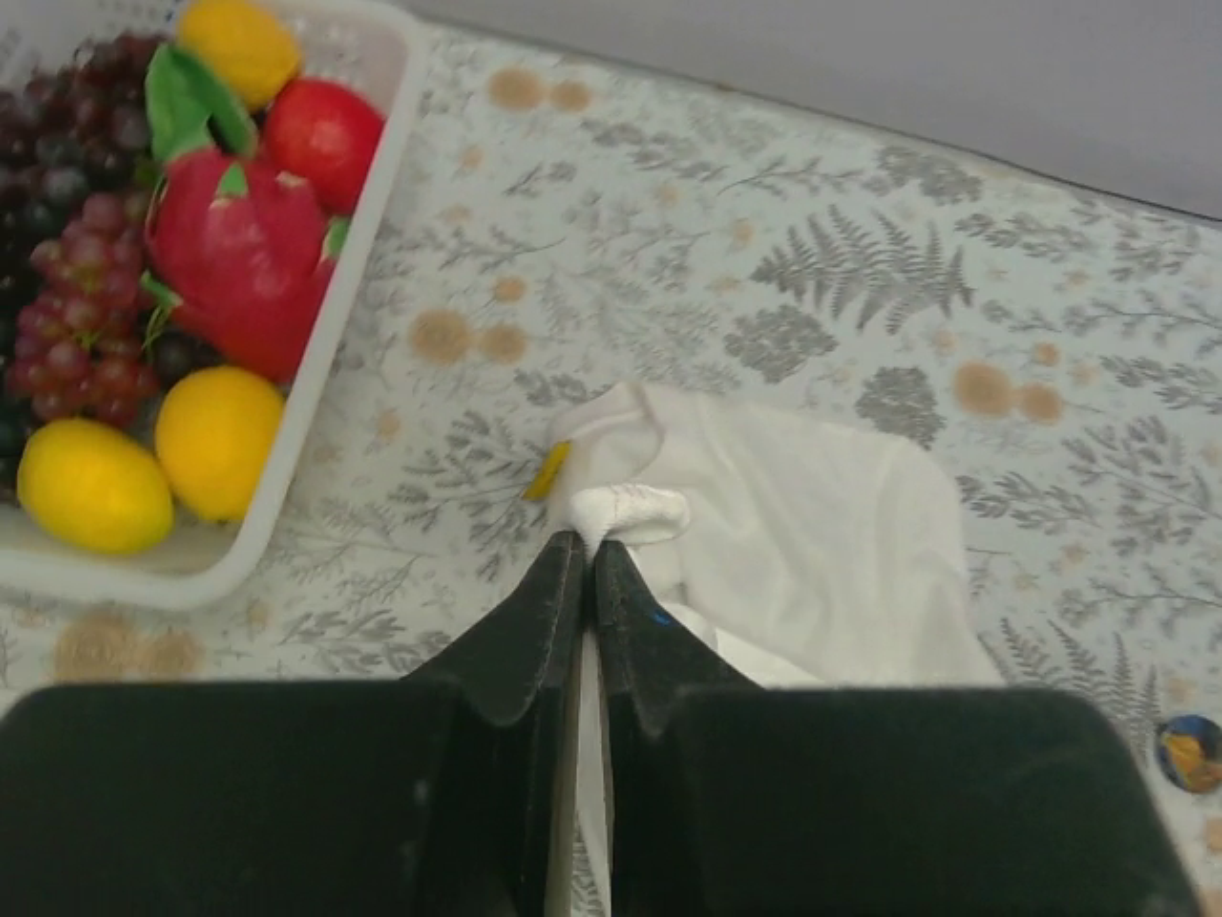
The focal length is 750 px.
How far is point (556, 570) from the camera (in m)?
0.121
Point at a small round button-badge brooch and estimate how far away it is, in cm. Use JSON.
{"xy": [1190, 736], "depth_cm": 43.3}
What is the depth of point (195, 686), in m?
0.034
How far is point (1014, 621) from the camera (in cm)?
45.2
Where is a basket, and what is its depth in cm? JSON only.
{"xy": [358, 42], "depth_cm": 43.1}
